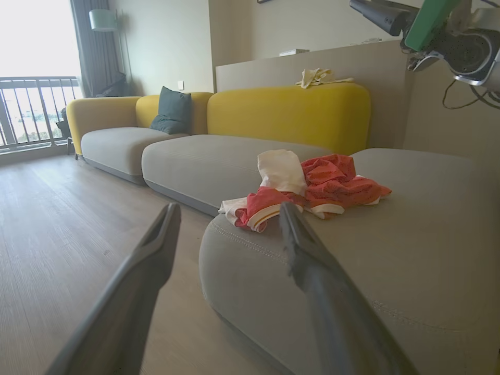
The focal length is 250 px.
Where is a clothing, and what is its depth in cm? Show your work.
Position in the image: (339, 190)
Endpoints: (336, 154), (351, 206)
Size in the image = √((351 - 336)² + (206 - 154)²) = 54 px
Physical size ≈ 12.4 cm
Depth = focal length · physical size / size in the image = 250 · 12.4 / 54 = 57.4 cm
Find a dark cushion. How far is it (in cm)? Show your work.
Position in the image: (172, 121)
Endpoints: (169, 134), (180, 92)
Size in the image = √((180 - 169)² + (134 - 92)²) = 43 px
Physical size ≈ 30.3 cm
Depth = focal length · physical size / size in the image = 250 · 30.3 / 43 = 176.2 cm
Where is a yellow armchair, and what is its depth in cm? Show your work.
Position in the image: (96, 113)
Endpoints: (70, 128), (135, 115)
Size in the image = √((135 - 70)² + (128 - 115)²) = 66 px
Physical size ≈ 58.5 cm
Depth = focal length · physical size / size in the image = 250 · 58.5 / 66 = 221.6 cm
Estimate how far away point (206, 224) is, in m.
1.241
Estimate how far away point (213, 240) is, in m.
0.593
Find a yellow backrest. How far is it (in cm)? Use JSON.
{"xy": [318, 115], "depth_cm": 127.3}
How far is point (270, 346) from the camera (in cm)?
50.0
